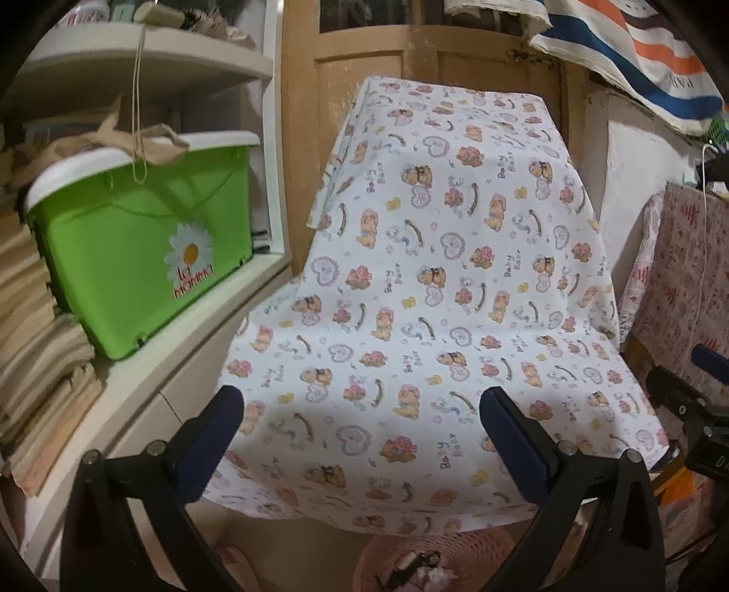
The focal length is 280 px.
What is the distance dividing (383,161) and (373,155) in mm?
23

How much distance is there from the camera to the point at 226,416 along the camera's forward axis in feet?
0.289

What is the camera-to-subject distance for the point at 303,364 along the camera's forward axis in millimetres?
333

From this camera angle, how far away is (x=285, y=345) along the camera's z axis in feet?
1.195

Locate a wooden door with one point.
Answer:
(410,59)

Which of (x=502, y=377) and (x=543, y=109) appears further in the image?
(x=543, y=109)

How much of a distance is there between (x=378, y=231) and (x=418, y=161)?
0.335ft

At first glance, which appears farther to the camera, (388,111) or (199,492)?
(388,111)

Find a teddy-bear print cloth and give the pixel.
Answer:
[438,292]

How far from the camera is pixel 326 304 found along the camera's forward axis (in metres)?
0.350

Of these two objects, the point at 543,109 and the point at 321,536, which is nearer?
the point at 543,109

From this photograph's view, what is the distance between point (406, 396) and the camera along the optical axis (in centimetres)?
28.8

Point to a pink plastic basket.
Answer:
[438,553]

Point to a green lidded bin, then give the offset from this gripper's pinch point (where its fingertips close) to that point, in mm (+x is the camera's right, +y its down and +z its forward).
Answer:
(137, 255), offset (-296, -102, 145)

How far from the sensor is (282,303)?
344mm

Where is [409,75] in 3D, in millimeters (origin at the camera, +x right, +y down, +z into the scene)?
(111, -544, 481)

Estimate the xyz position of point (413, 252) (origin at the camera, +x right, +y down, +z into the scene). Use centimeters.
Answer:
(6.5, -6.9, 34.9)

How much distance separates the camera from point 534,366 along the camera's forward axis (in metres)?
0.314

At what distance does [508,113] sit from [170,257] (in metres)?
0.603

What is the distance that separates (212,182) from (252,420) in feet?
1.215

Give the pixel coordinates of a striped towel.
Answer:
[638, 59]

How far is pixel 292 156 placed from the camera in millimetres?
646
